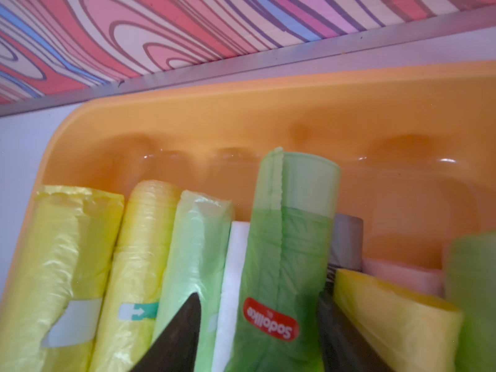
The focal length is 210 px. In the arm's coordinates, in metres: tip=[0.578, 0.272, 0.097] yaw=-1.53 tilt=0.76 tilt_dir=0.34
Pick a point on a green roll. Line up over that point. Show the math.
Green roll: pixel (285, 269)
Where the gripper would land: (259, 304)
Error right in the image ≈ 0.013 m
Error up in the image ≈ 0.014 m
Image right, in the arm's axes = (cos(yaw), sin(yaw)) = (cos(-1.53), sin(-1.53)) = (0.041, -0.999)
Image up, in the arm's axes = (-sin(yaw), cos(yaw)) = (0.999, 0.041)
Move = error right × image right + error up × image up = 0.013 × (0.041, -0.999) + 0.014 × (0.999, 0.041) = (0.015, -0.012) m
Goal = tip + move = (0.578, 0.272) + (0.015, -0.012) = (0.593, 0.260) m
Distance to move = √(0.015² + (-0.012)²) = 0.019 m
Lined up before moving (within 0.02 m)? 0.019 < 0.02, so yes
